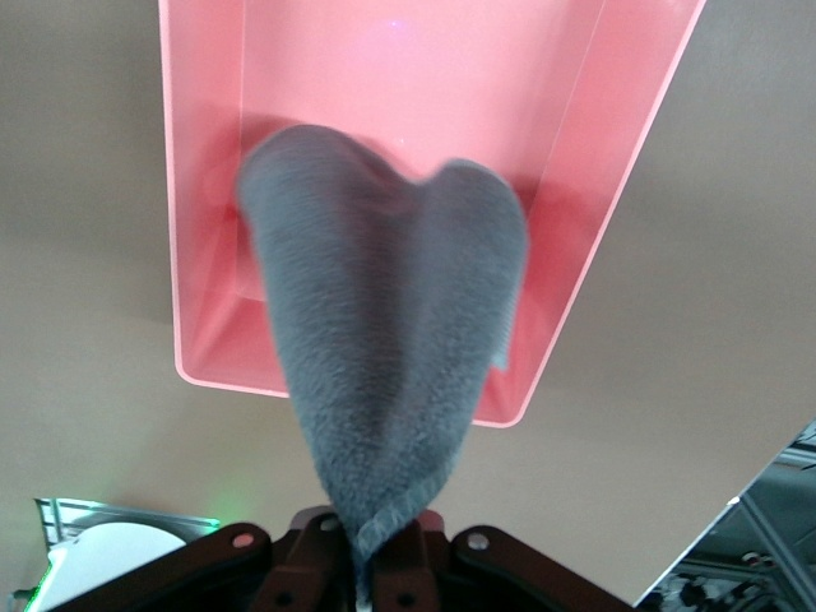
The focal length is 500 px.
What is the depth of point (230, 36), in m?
0.29
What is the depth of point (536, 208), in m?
0.38
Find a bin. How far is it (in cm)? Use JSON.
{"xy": [203, 193], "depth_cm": 30.2}
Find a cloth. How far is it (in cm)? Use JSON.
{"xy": [383, 346], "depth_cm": 14.4}
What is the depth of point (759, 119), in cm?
35.2
